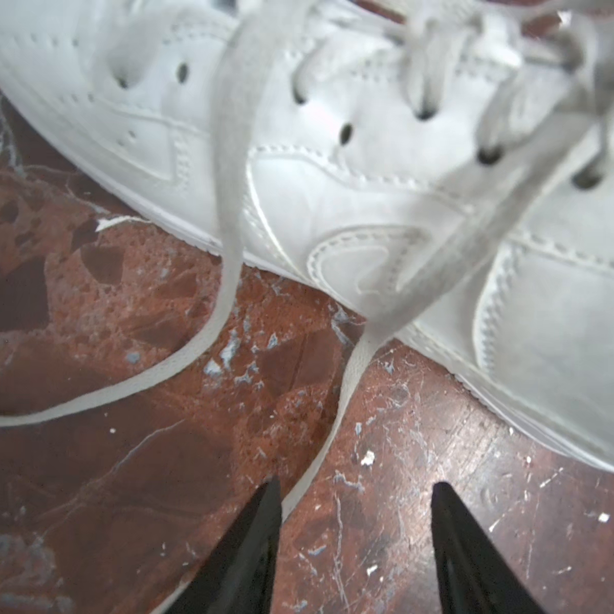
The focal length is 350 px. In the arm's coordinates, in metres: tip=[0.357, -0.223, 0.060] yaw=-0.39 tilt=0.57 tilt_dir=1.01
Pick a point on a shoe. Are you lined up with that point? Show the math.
Shoe: at (553, 207)
Spot straight below the gripper: (339, 449)
Error right in the image ~ 0.023 m
Error up in the image ~ 0.059 m
Image right, in the arm's axes = (cos(yaw), sin(yaw)) = (cos(-0.39), sin(-0.39)) = (0.925, -0.380)
Image up, in the arm's axes = (-sin(yaw), cos(yaw)) = (0.380, 0.925)
Move = error right * image right + error up * image up = 0.023 * (0.925, -0.380) + 0.059 * (0.380, 0.925) = (0.044, 0.046) m
Goal = tip + move = (0.357, -0.223) + (0.044, 0.046) = (0.401, -0.177) m
Distance to move = sqrt(0.044**2 + 0.046**2) = 0.064 m
Lined up (within 0.02 m)? 0.064 >= 0.02, so no
